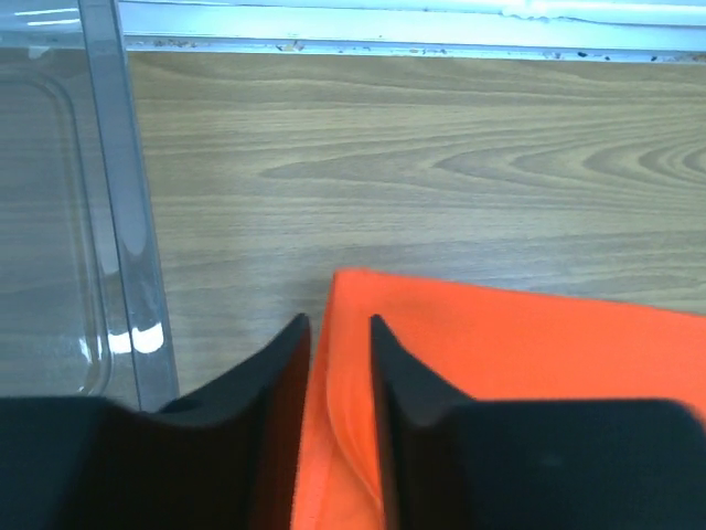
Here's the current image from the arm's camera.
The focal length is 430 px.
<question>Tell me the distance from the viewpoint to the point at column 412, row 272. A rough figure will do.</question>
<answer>Approx. 10 inches.</answer>
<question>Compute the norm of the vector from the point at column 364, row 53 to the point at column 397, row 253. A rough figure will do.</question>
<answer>Approx. 5 inches.</answer>
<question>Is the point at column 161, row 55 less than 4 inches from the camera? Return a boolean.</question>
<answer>False</answer>
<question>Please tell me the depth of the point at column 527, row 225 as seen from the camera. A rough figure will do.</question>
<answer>Approx. 10 inches.</answer>
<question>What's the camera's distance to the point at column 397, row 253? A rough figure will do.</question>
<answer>Approx. 10 inches.</answer>
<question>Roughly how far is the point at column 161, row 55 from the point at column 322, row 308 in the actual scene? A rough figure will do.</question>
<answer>Approx. 7 inches.</answer>
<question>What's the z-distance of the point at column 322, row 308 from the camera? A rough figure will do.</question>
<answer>Approx. 9 inches.</answer>
